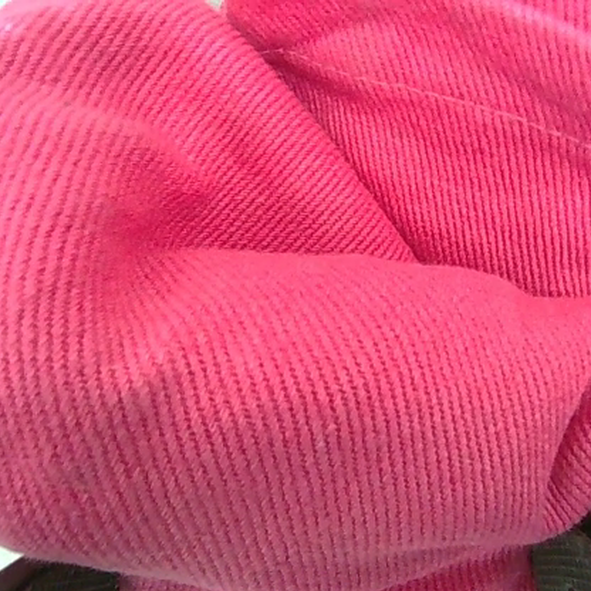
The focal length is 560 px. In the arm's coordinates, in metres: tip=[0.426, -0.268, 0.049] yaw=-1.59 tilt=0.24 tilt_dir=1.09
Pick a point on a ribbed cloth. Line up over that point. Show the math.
Ribbed cloth: at (282, 311)
Where the gripper would land: (325, 537)
Gap right in the picture ≈ -0.002 m
Gap up in the picture ≈ 0.044 m
Picture right, in the arm's axes = (cos(yaw), sin(yaw)) = (cos(-1.59), sin(-1.59)) = (-0.019, -1.000)
Picture up, in the arm's axes = (-sin(yaw), cos(yaw)) = (1.000, -0.019)
Move = gap right · picture right + gap up · picture up = -0.002 · (-0.019, -1.000) + 0.044 · (1.000, -0.019) = (0.044, 0.001) m
Goal = tip + move = (0.426, -0.268) + (0.044, 0.001) = (0.470, -0.267) m
Length of the move = √(0.044² + 0.001²) = 0.044 m
Already lined up (within 0.02 m)? 0.044 ≥ 0.02, so no
